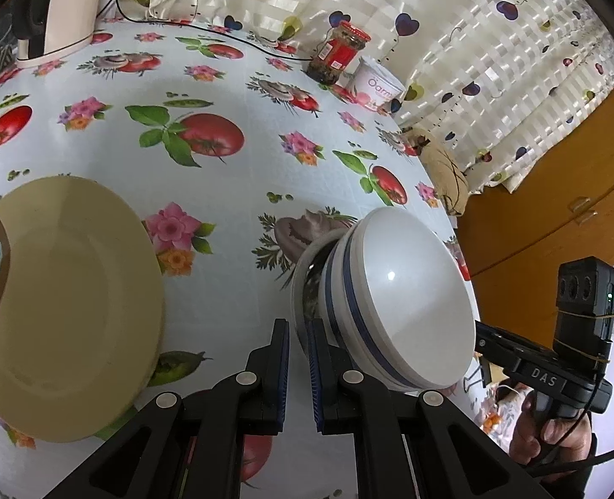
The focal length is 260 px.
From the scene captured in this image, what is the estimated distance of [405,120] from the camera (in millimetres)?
661

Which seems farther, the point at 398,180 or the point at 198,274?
the point at 398,180

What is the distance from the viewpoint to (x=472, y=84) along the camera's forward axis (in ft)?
1.81

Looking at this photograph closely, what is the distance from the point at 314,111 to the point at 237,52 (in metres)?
0.19

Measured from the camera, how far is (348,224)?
0.26m

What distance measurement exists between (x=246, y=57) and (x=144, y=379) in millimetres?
464

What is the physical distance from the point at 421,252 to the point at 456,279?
34 mm

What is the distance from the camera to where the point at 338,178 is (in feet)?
0.94

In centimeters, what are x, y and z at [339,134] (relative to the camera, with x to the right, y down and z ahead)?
(4.7, -16.4, 34.2)

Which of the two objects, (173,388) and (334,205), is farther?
(334,205)

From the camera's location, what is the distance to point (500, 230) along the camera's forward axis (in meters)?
0.81

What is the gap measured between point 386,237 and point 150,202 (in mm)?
162

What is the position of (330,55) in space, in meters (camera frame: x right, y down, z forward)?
(0.046, -0.348, 0.368)

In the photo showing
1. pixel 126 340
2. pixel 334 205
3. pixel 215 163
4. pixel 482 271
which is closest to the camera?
pixel 126 340

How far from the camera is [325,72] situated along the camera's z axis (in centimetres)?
39.8

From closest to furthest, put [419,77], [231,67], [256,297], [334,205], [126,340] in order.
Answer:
[126,340], [256,297], [334,205], [231,67], [419,77]

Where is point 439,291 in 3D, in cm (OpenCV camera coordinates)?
(9.0, 2.7, 15.8)

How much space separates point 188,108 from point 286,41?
39.0cm

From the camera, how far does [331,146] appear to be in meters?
0.31

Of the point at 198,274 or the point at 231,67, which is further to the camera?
the point at 231,67

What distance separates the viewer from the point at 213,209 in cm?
18.6

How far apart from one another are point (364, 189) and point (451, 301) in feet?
0.61

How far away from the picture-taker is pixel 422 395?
0.07 metres
